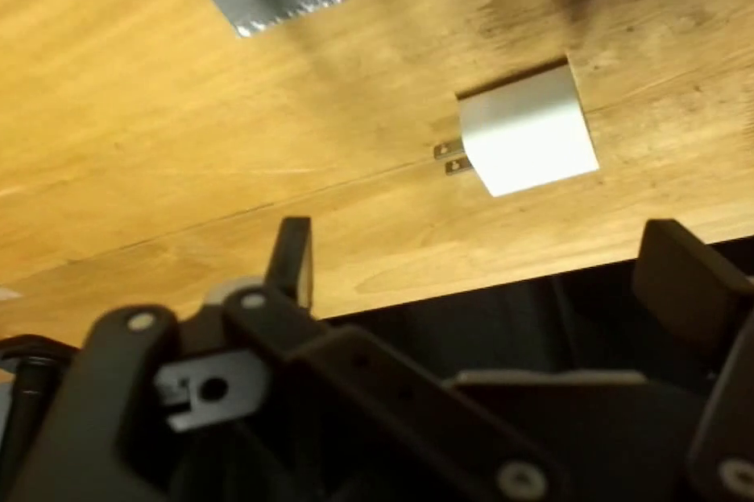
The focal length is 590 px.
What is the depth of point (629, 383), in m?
0.09
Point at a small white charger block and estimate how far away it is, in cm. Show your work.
Position in the image: (527, 142)
Edge pixels: (464, 151), (583, 116)
Size in the image = √((583 − 464)² + (151 − 116)²) = 124 px
Real size ≈ 4.2 cm
Distance = focal length × real size / size in the image = 590 × 4.2 / 124 = 20.0 cm
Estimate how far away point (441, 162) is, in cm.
26.4
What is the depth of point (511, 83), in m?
0.22
